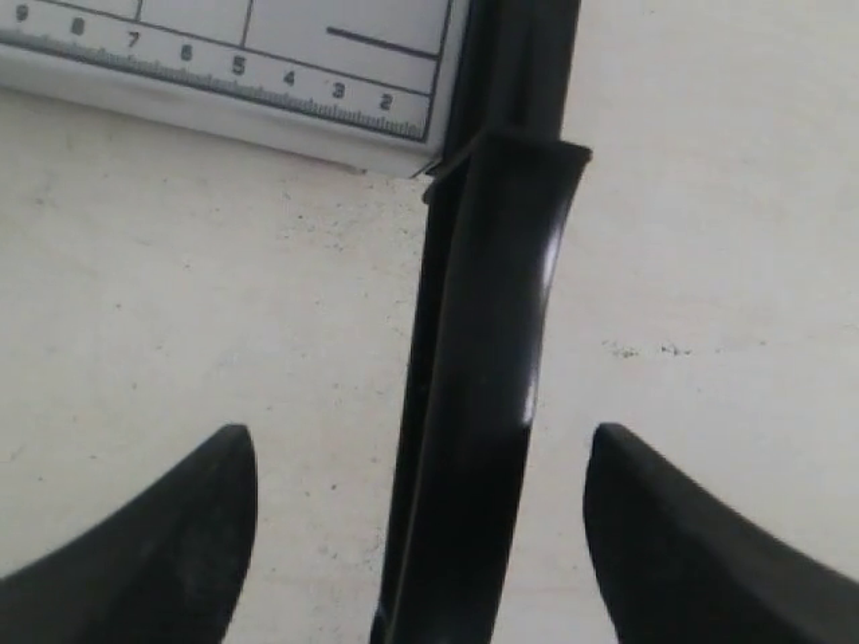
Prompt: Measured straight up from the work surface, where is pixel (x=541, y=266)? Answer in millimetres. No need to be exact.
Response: ~80 mm.

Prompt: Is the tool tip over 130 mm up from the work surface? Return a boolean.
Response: False.

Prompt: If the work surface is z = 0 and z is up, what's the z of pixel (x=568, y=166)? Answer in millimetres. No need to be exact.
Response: ~79 mm.

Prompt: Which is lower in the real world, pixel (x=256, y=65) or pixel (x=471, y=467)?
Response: Pixel (x=256, y=65).

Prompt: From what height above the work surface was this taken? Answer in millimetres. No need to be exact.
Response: ~179 mm.

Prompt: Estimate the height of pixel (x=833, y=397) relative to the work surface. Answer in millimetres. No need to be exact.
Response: ~0 mm.

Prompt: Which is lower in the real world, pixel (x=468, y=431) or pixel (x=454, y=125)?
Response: Pixel (x=454, y=125).

